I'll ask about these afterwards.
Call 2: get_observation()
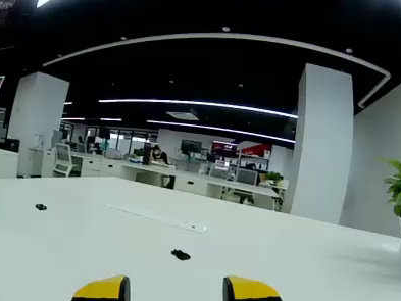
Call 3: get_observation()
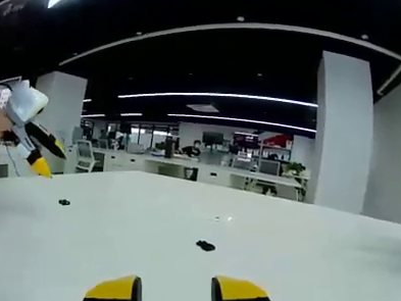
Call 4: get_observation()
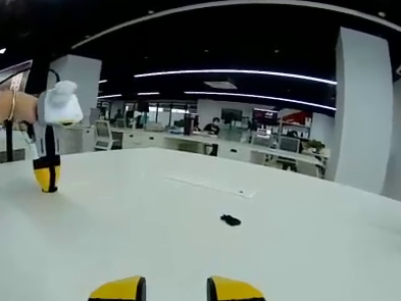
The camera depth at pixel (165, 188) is 0.45 meters.
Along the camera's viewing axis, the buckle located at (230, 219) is 0.32 meters out.
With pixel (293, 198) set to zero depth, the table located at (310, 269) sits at -0.30 meters.
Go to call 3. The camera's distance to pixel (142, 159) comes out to 2.87 meters.
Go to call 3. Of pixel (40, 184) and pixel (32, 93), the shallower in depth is pixel (32, 93).
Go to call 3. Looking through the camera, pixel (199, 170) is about 2.56 meters away.
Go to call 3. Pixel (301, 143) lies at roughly 4.24 meters from the camera.
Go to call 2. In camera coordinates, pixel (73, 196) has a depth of 0.54 meters.
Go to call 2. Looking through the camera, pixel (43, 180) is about 0.66 meters away.
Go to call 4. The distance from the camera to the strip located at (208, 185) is 0.53 meters.
